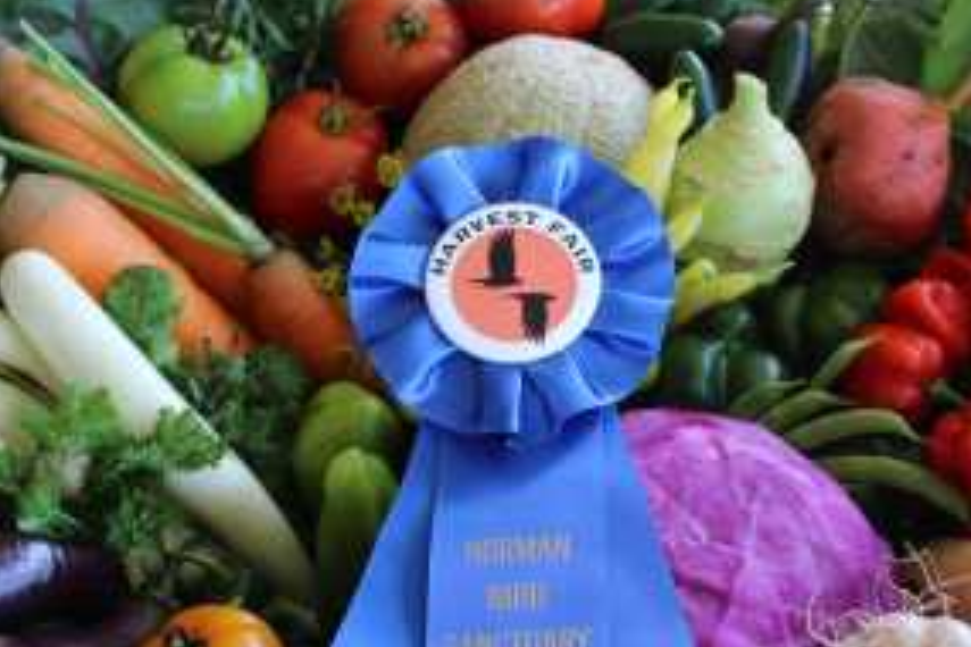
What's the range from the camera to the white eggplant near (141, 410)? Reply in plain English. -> Seen from the camera, the white eggplant near (141, 410) lies at a depth of 29.0 inches.
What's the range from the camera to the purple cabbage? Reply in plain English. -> Seen from the camera, the purple cabbage lies at a depth of 27.2 inches.
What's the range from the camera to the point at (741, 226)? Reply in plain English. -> Seen from the camera, the point at (741, 226) lies at a depth of 30.9 inches.
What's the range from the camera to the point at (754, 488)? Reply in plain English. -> Seen from the camera, the point at (754, 488) lies at a depth of 27.7 inches.
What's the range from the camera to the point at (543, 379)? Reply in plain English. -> Seen from the camera, the point at (543, 379) lies at a depth of 27.9 inches.
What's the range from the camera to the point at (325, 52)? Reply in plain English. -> Seen from the camera, the point at (325, 52) lies at a depth of 35.7 inches.
